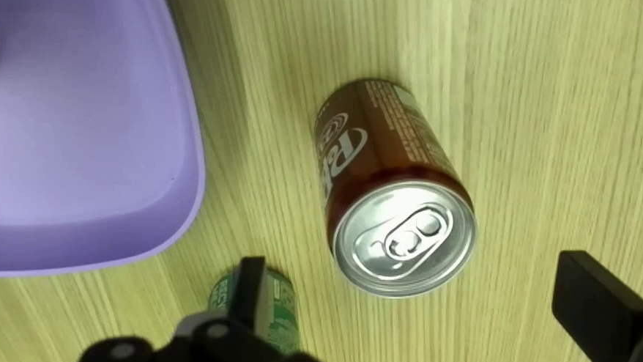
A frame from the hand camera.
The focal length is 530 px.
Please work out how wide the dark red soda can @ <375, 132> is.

54 mm

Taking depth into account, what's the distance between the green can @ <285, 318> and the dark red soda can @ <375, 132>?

133 mm

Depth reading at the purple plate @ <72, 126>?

276 mm

